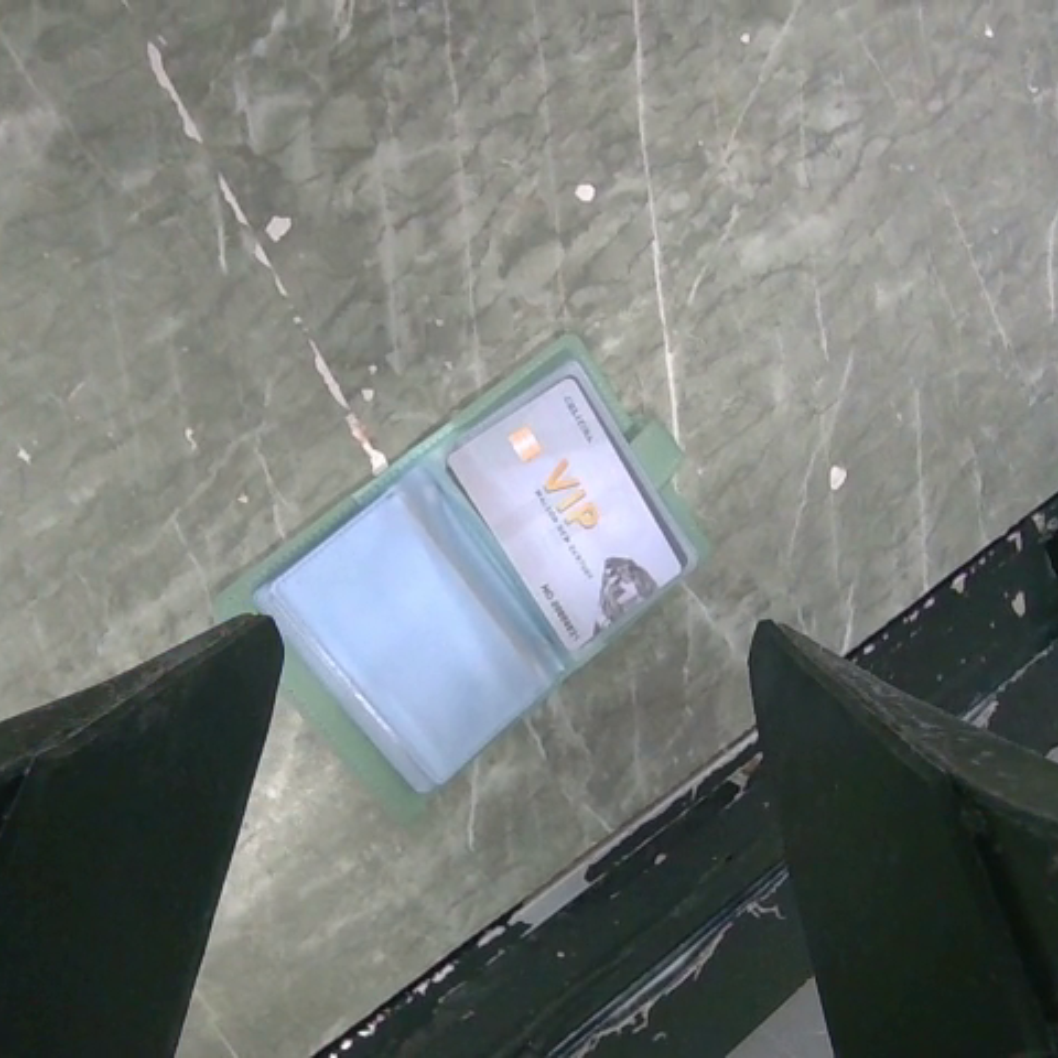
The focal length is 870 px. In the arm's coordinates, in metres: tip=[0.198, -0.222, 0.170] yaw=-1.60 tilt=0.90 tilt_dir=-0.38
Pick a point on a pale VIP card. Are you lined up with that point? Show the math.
Pale VIP card: at (545, 479)
Where the gripper would land if lowered vertically: (376, 573)
Offset right in the picture: about 0.059 m
Offset up in the picture: about 0.032 m
Picture right, in the arm's axes = (cos(yaw), sin(yaw)) = (cos(-1.60), sin(-1.60)) = (-0.029, -1.000)
Picture up, in the arm's axes = (-sin(yaw), cos(yaw)) = (1.000, -0.029)
Move = offset right * picture right + offset up * picture up = 0.059 * (-0.029, -1.000) + 0.032 * (1.000, -0.029) = (0.030, -0.060) m
Goal = tip + move = (0.198, -0.222) + (0.030, -0.060) = (0.228, -0.282) m
Length of the move = sqrt(0.030^2 + (-0.060)^2) = 0.067 m
Lined up (within 0.02 m)? 0.067 >= 0.02, so no
